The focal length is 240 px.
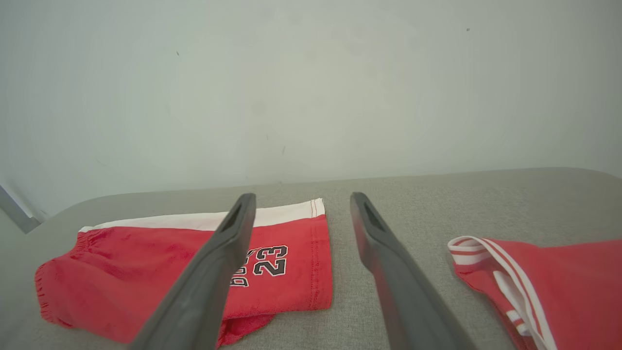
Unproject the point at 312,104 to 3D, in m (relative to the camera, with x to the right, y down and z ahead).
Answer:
(0.004, -0.147, 0.503)

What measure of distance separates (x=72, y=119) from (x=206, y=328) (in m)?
0.858

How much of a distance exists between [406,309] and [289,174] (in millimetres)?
543

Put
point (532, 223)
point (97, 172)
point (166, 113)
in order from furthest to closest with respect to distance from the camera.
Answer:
point (97, 172), point (166, 113), point (532, 223)

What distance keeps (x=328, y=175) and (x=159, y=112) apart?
0.436 metres

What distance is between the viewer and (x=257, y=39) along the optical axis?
1.499ft

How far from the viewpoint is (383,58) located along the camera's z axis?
1.445 feet

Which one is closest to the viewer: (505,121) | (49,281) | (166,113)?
(49,281)

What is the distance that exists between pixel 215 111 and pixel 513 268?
0.565 metres

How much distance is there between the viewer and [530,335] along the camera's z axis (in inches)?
5.71

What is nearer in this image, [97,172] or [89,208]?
[89,208]

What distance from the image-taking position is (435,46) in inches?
16.47

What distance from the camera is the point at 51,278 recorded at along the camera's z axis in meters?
0.218

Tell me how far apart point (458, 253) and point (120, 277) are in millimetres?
323

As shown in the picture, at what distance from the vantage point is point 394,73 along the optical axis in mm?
450

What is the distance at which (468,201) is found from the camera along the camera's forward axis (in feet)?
0.988

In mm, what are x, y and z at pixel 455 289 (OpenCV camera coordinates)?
(123, 98, 200)

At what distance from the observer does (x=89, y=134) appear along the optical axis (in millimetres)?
637

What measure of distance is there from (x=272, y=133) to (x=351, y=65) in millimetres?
221

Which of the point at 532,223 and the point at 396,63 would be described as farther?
the point at 396,63

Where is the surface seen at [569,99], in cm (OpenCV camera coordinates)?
(48.4, -14.0, 42.2)

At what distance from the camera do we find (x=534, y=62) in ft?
1.326

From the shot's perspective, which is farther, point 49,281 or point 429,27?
point 429,27
